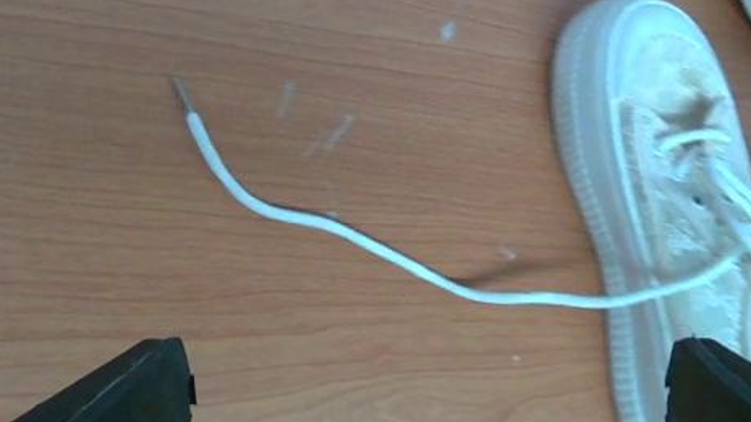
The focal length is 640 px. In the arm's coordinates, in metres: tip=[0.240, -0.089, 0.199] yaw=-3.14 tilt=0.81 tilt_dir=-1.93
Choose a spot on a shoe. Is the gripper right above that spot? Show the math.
Shoe: pixel (651, 144)
Spot straight below the gripper: (270, 361)
Gap right in the picture: about 0.165 m
Gap up in the picture: about 0.100 m
Picture right, in the arm's axes = (cos(yaw), sin(yaw)) = (cos(-3.14), sin(-3.14)) = (-1.000, -0.002)
Picture up, in the arm's axes = (-sin(yaw), cos(yaw)) = (0.002, -1.000)
Move = gap right * picture right + gap up * picture up = 0.165 * (-1.000, -0.002) + 0.100 * (0.002, -1.000) = (-0.165, -0.100) m
Goal = tip + move = (0.240, -0.089) + (-0.165, -0.100) = (0.075, -0.189) m
Distance to move = sqrt((-0.165)^2 + (-0.100)^2) = 0.193 m
Lined up (within 0.02 m)? 0.193 >= 0.02, so no
